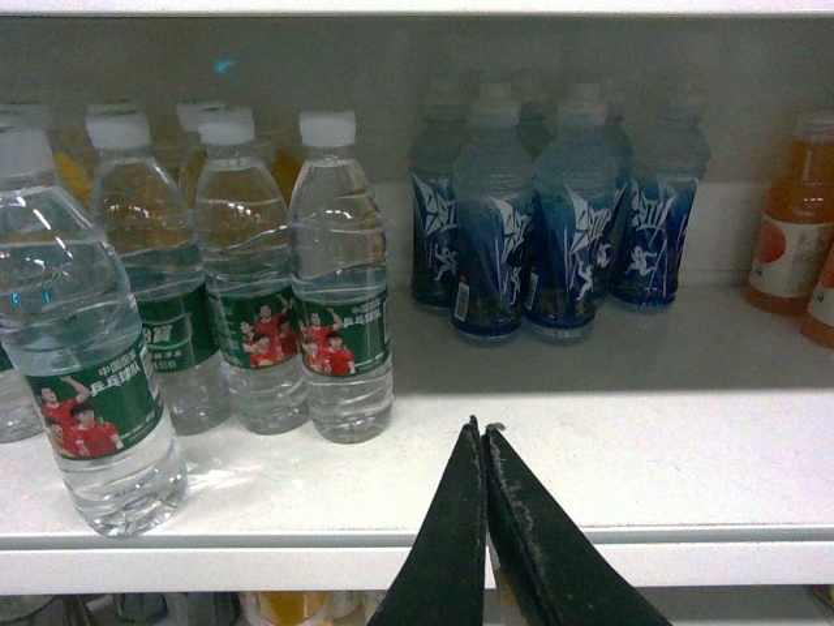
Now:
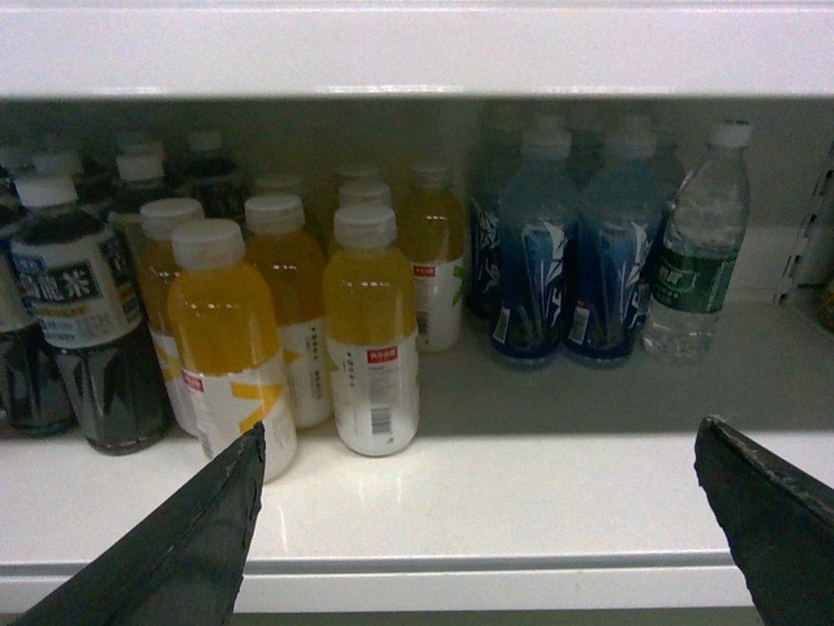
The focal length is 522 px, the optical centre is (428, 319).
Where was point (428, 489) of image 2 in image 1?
out of view
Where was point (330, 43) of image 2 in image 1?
[378, 558]
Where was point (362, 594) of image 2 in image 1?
out of view
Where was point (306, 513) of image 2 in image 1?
out of view
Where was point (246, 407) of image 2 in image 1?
out of view
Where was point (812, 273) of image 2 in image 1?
hidden
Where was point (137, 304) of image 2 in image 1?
hidden
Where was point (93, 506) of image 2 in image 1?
out of view
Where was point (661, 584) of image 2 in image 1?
out of view
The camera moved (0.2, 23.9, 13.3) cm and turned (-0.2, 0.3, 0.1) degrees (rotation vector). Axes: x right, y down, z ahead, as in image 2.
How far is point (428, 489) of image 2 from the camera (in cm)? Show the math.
In image 1: out of view, so can't triangulate
Depth ≈ 37.7 cm
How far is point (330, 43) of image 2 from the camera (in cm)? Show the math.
In image 1: (378, 558)
Lens distortion: small
Without the rotation = (378, 558) rotated by (0.2, -0.3, -0.1) degrees = (376, 556)
Shift in y = 556 − 43 = 513 px
Pixels from centre = 556 − 319 = 237 px
Depth = (focal length × move down − pixels from centre × move ahead) ÷ shift = (522 × 23.9 − 237 × 13.3) ÷ 513 = (12475.8 − 3152.1) ÷ 513 = 9323.7 ÷ 513 = 18.2 cm
